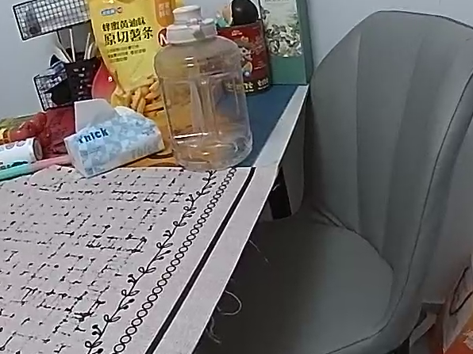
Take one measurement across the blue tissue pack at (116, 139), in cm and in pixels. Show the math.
Physical span ≈ 14.3 cm
Opposite edges: (72, 161), (152, 122)
Apparent span = √((152 - 72)² + (161 - 122)²) = 89 px
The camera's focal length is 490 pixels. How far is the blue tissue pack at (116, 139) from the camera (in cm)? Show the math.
Distance from the camera = focal length × physical span / apparent span = 490 × 14.3 / 89 = 78.7 cm
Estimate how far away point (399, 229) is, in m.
0.80
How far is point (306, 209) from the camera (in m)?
1.09
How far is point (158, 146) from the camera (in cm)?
77.8
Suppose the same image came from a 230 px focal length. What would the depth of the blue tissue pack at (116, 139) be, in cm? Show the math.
Distance from the camera = focal length × physical span / apparent span = 230 × 14.3 / 89 = 37.0 cm
